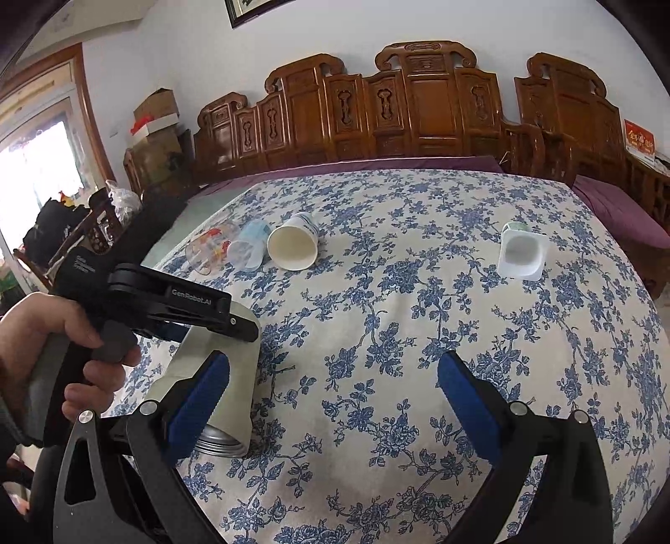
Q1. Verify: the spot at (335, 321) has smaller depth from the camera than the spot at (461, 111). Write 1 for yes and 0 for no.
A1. 1

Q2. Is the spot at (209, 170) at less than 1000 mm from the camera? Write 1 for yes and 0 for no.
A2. 0

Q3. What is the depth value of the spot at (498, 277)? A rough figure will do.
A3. The depth is 274 mm.

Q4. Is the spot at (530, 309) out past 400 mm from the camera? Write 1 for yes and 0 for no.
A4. 0

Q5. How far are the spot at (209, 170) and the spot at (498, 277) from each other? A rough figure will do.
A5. The distance is about 2078 mm.

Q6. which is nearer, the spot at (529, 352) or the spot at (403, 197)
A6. That's the spot at (529, 352).

